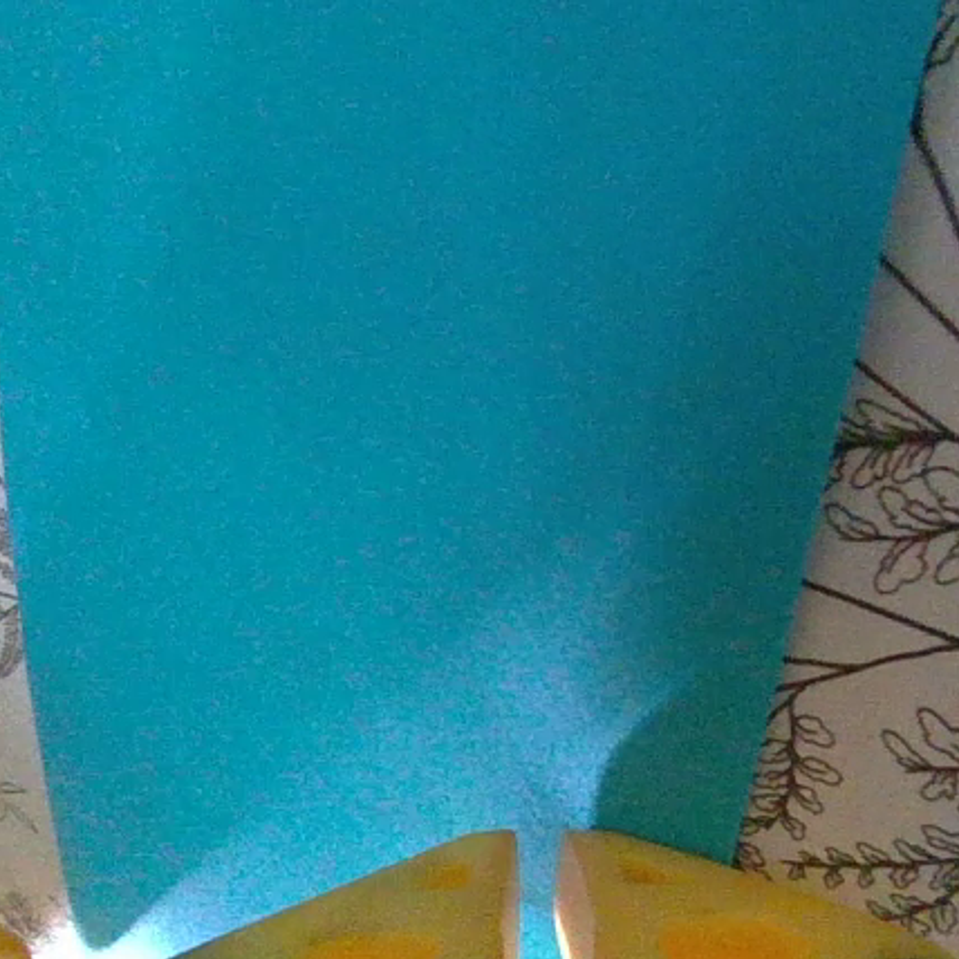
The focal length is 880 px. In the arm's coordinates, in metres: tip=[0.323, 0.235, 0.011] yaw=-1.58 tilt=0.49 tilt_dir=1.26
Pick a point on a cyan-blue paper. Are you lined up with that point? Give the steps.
Cyan-blue paper: at (431, 323)
Going straight down, the gripper lands at: (550, 870)
Gap right in the image: about -0.010 m
Gap up in the image: about 0.057 m
Image right, in the arm's axes = (cos(yaw), sin(yaw)) = (cos(-1.58), sin(-1.58)) = (-0.009, -1.000)
Image up, in the arm's axes = (-sin(yaw), cos(yaw)) = (1.000, -0.009)
Move = gap right * image right + gap up * image up = -0.010 * (-0.009, -1.000) + 0.057 * (1.000, -0.009) = (0.057, 0.009) m
New position = tip + move = (0.323, 0.235) + (0.057, 0.009) = (0.380, 0.244) m
Length of the move = sqrt(0.057^2 + 0.009^2) = 0.058 m
Lined up (within 0.02 m)? 0.058 >= 0.02, so no
